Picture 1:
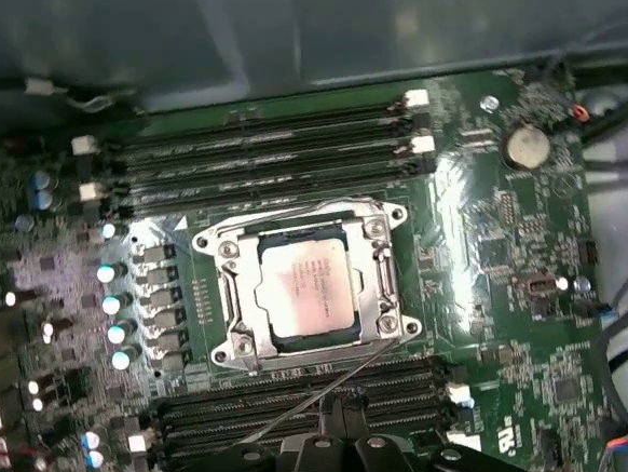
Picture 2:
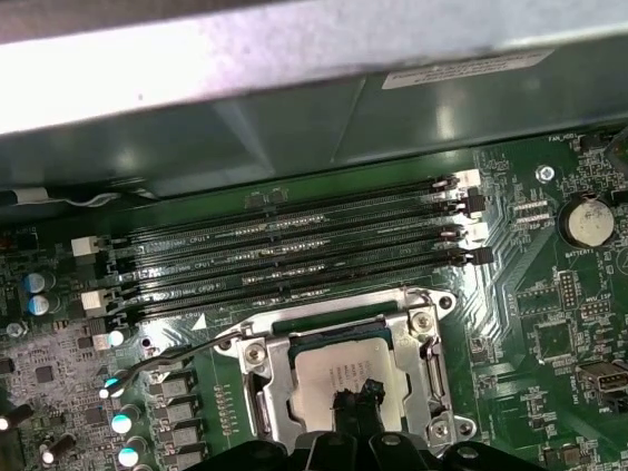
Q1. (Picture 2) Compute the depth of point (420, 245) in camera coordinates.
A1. around 18.5 cm

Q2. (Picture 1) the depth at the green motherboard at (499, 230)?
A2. around 21.1 cm

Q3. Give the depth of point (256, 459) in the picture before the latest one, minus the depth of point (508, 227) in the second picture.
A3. -9.3 cm

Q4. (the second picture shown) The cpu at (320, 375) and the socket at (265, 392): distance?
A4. around 2.3 cm

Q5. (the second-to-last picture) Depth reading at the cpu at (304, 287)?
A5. around 20.1 cm

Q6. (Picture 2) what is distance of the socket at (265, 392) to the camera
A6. around 18.0 cm

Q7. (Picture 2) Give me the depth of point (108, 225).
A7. around 18.4 cm

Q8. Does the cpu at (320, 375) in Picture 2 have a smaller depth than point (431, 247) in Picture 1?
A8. yes

